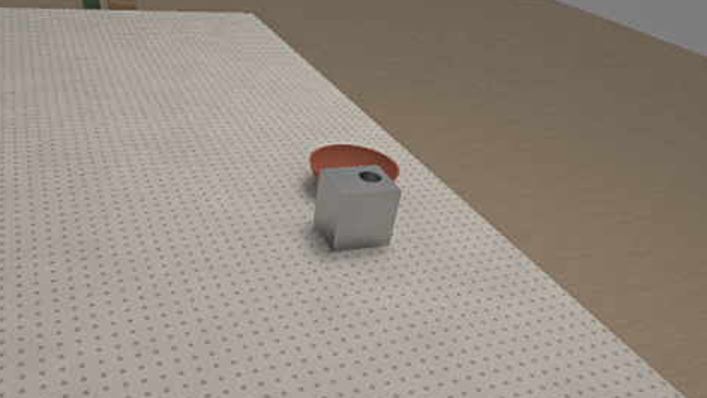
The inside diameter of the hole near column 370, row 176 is 1 inch.
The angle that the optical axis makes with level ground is 29 deg.
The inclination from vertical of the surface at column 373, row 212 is 0 deg.
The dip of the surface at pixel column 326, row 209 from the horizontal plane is 90 deg.
